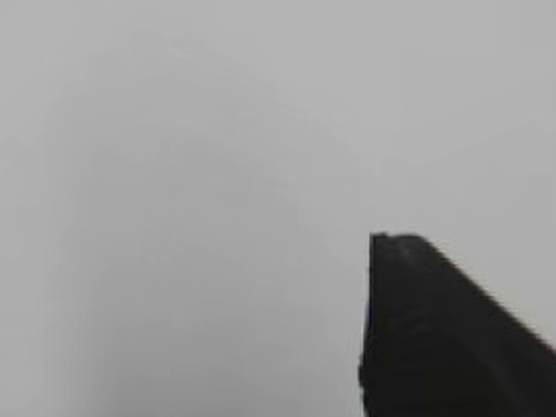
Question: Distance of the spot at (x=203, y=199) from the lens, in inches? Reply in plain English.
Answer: Looking through the camera, the spot at (x=203, y=199) is about 15.8 in away.

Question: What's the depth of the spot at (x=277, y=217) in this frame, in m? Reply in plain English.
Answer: The spot at (x=277, y=217) sits 0.403 m from the camera.

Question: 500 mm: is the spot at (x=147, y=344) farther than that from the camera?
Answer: No.

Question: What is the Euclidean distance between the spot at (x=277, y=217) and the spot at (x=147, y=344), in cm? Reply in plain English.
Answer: The spot at (x=147, y=344) lies at a distance from the spot at (x=277, y=217) of about 7.5 cm.

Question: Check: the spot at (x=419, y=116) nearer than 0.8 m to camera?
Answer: Yes.

